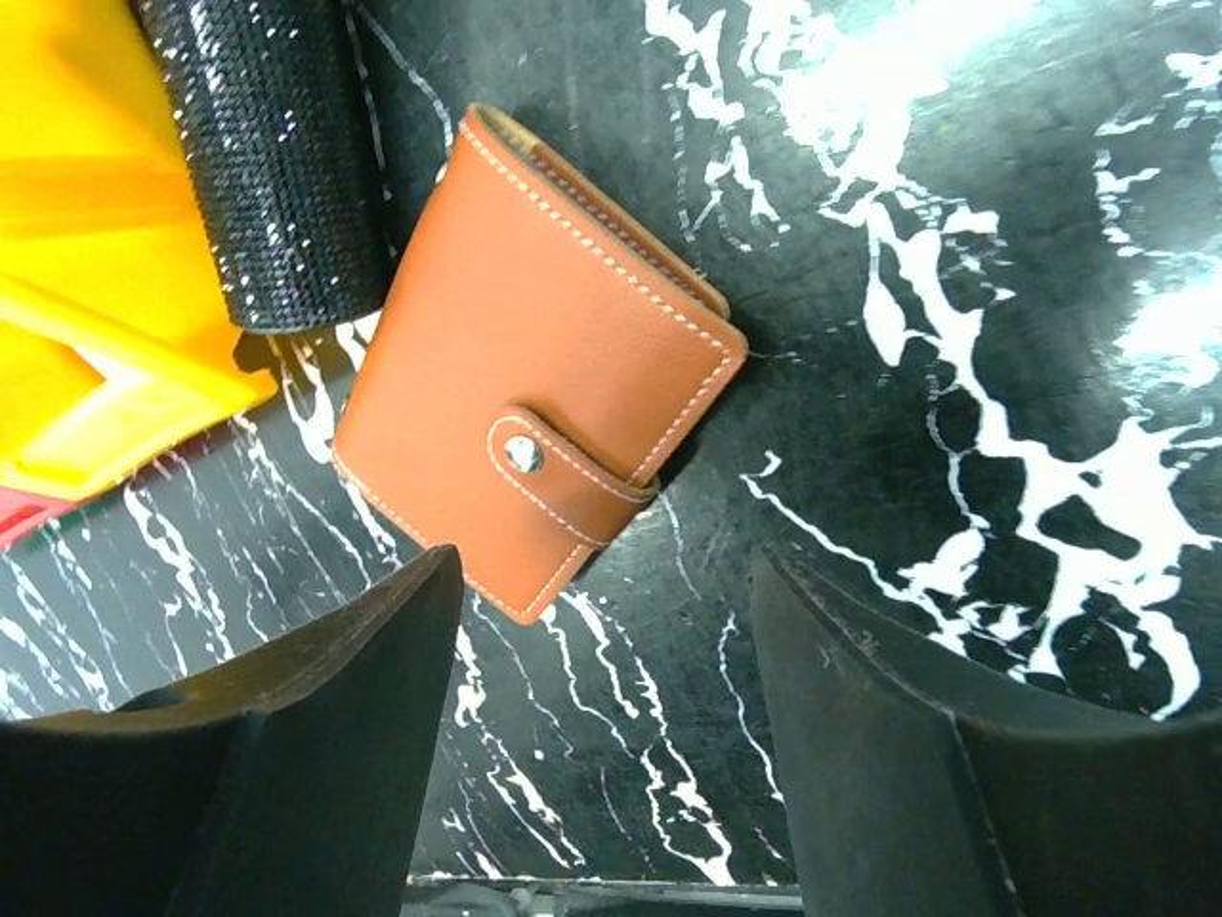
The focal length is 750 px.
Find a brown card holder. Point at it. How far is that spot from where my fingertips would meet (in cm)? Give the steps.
Where the fingertips would meet: pixel (604, 566), depth ≈ 14.9 cm
Brown card holder: pixel (548, 352), depth ≈ 16.3 cm
Forward = object depth − fingertip depth = 16.3 − 14.9 = 1.4 cm
Right of the fingertips ≈ -1.2 cm
Down from the fingertips ≈ -4.4 cm
Total distance = √(forward² + right² + down²) = √(1.4² + (-1.2)² + (-4.4)²) = 4.8 cm
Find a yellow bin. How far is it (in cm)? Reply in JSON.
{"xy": [117, 333], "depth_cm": 17.1}
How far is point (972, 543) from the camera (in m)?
0.153
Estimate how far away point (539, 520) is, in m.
0.184
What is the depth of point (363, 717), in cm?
9.4
